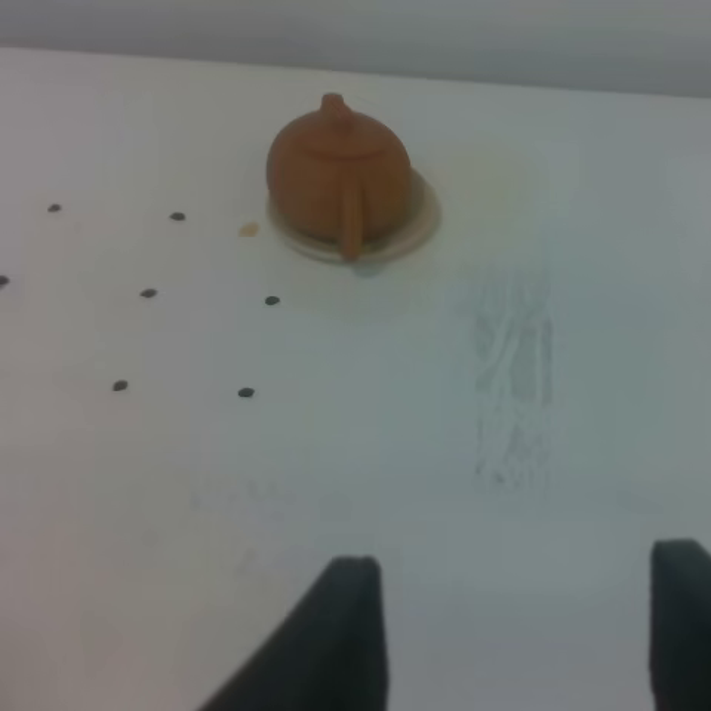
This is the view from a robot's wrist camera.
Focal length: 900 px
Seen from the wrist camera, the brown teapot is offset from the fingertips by 7.1 centimetres to the left.
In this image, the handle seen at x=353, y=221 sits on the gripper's left.
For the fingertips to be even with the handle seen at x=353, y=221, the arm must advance 42.2 centimetres.
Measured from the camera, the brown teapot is 52.9 centimetres away.
